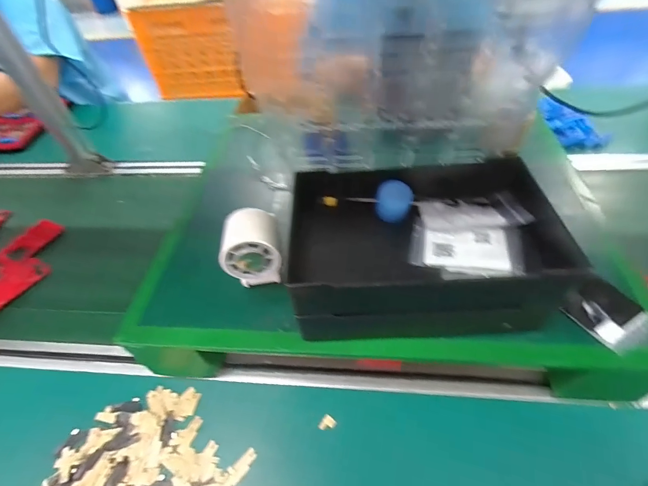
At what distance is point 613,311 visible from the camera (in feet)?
1.21

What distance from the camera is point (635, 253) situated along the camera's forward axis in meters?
0.91

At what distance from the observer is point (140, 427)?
1.405 ft

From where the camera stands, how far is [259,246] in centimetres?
36.8

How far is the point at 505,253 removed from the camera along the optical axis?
1.162 ft

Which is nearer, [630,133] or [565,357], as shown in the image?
[565,357]

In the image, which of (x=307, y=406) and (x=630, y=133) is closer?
(x=307, y=406)

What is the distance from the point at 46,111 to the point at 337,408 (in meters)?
0.77

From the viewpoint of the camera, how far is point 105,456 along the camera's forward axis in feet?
1.34

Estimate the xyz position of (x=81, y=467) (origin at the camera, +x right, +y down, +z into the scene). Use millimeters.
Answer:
(-283, 261, 407)

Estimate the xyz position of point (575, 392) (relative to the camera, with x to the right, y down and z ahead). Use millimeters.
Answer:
(288, 171, 400)

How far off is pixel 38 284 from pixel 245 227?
1.493 ft

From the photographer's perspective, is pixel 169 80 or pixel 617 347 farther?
pixel 169 80

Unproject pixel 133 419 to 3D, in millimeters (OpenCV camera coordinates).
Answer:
(-238, 220, 436)

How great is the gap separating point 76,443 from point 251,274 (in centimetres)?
31.1

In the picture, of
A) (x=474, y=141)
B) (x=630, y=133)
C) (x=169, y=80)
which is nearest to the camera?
(x=474, y=141)

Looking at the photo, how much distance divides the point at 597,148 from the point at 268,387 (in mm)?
804

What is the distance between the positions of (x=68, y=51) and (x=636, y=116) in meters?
1.44

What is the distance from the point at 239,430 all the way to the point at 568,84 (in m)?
1.92

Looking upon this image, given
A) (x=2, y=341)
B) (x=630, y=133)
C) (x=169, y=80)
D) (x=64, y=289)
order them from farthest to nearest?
(x=169, y=80)
(x=630, y=133)
(x=64, y=289)
(x=2, y=341)

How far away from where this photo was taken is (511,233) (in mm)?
371

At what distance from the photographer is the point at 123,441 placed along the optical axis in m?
0.42

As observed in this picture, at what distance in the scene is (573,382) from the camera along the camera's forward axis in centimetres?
40.0
